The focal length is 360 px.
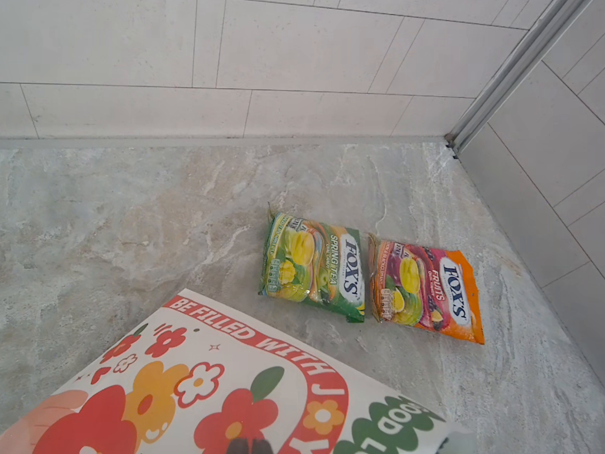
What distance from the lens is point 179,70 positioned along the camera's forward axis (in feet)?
1.695

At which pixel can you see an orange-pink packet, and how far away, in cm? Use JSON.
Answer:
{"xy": [427, 292], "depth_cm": 50.8}

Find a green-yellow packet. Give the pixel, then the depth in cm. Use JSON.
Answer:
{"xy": [314, 268], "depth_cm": 47.1}

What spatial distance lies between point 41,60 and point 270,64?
31.9cm

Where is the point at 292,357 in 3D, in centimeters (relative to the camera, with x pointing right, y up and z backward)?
(-0.8, -7.3, -20.9)

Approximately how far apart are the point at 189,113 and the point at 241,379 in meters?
0.478

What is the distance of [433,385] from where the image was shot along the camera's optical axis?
1.552 feet

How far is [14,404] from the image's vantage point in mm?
306

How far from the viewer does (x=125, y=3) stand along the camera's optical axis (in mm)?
428

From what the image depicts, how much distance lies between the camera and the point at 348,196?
61.6 centimetres

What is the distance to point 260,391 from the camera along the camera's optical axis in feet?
0.620

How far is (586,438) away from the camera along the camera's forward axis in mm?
504

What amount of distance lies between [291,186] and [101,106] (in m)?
0.315

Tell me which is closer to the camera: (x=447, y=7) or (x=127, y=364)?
(x=127, y=364)

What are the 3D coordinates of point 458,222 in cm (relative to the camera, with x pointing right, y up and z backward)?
(25.8, 0.2, -66.2)

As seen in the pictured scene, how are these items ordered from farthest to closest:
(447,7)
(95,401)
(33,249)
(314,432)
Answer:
(447,7), (33,249), (95,401), (314,432)

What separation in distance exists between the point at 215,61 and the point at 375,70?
27.1cm

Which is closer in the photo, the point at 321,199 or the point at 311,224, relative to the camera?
the point at 311,224

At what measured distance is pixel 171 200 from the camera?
500 mm
